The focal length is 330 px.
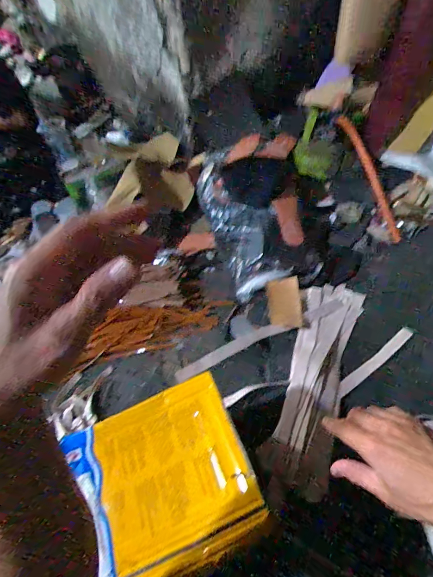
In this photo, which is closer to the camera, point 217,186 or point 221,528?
point 221,528

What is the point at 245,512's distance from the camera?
1.358ft

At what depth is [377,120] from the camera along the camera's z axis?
1.029 m

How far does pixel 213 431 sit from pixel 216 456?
3.3cm

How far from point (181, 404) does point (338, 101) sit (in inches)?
41.07

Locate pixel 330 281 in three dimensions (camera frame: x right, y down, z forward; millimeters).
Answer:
(322, -20, 933)

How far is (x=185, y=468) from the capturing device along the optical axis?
1.526 ft

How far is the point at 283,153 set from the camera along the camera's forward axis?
3.524 feet

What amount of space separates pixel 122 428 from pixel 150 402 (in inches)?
2.18

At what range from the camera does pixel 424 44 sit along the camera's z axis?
2.991 feet

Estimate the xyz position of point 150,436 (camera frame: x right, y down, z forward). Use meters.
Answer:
(-0.100, 0.225, 0.499)

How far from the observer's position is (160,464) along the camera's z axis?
0.476 metres

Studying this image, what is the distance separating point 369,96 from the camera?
1.023 metres

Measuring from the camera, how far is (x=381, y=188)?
1005mm

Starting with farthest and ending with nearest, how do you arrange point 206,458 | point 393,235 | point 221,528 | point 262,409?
1. point 393,235
2. point 262,409
3. point 206,458
4. point 221,528

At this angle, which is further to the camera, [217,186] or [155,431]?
[217,186]

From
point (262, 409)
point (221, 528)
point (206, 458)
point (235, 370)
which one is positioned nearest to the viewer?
point (221, 528)

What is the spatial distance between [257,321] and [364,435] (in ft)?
1.793

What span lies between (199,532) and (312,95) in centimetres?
117.8

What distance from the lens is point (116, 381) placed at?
0.833 meters

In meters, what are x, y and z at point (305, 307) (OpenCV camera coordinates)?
(0.234, 0.050, 0.870)

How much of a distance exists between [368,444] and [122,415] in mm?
359
